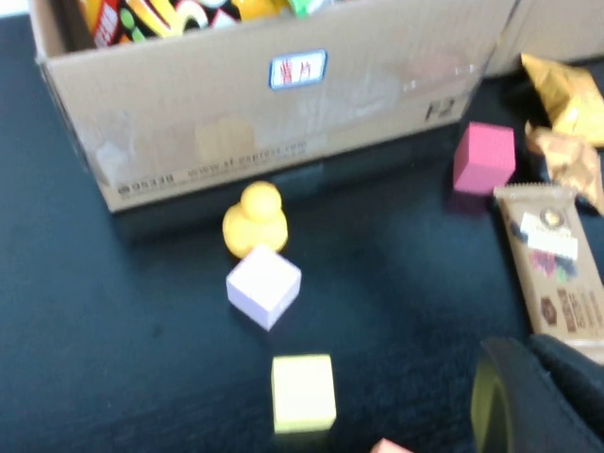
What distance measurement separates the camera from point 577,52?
0.53m

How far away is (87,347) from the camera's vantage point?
1.264 ft

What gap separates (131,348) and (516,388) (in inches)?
13.24

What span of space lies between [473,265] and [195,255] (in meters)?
0.21

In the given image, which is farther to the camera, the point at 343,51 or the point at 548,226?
the point at 548,226

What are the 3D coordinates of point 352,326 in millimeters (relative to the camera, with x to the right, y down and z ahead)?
(38, 65, 403)

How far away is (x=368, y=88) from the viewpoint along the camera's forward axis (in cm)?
41.7

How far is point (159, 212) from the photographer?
0.44 meters

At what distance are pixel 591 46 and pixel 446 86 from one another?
0.584 ft

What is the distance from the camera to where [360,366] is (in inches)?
15.31

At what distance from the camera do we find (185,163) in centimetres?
41.7

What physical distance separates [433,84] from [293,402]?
26.2 cm

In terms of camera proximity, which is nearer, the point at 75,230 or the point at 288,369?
the point at 288,369

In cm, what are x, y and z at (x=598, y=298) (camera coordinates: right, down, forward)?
(21.0, 4.5, 40.3)

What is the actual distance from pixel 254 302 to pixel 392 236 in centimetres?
12.9

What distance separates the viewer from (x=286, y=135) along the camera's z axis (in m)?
0.43

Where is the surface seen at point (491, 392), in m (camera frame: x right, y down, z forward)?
(0.034, 0.028, 0.101)

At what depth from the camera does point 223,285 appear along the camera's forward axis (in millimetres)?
415

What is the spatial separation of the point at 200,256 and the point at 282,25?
0.584 ft

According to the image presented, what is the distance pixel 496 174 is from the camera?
0.45 metres

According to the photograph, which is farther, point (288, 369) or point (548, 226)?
point (548, 226)
